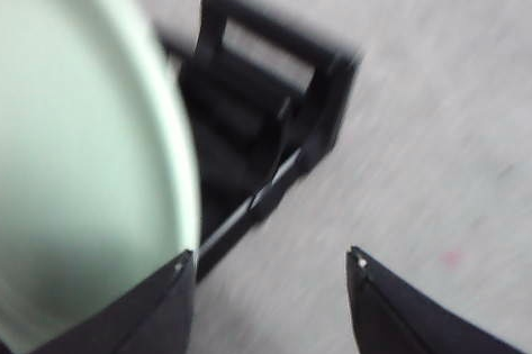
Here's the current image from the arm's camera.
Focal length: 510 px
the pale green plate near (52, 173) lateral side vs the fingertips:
Left.
